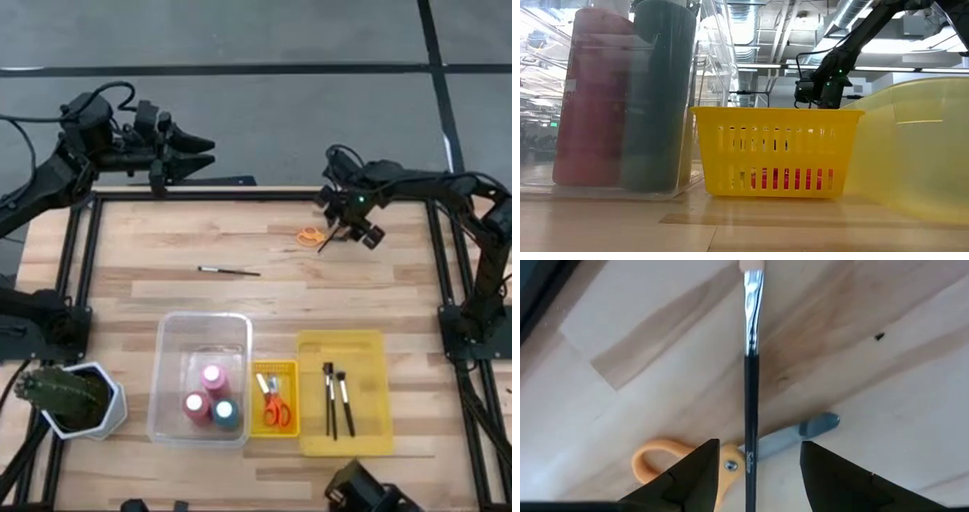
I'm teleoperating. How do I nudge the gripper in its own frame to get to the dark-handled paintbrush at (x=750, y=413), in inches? 0.2 in left, 0.4 in up, 0.6 in forward
